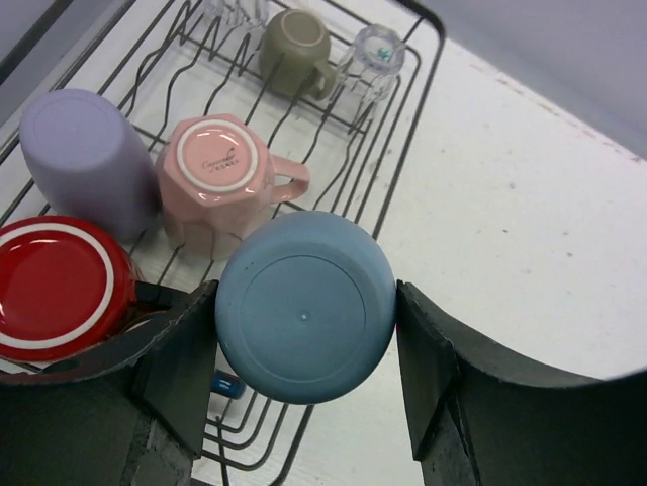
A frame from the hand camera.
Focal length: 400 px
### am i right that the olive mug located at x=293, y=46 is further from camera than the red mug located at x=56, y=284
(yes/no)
Yes

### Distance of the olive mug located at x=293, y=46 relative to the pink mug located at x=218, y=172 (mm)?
About 176 millimeters

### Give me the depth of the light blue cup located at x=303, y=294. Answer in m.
About 0.119 meters

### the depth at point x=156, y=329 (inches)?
About 4.3 inches

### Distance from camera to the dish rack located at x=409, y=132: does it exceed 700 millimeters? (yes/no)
No

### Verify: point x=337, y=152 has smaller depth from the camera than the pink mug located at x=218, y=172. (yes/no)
No

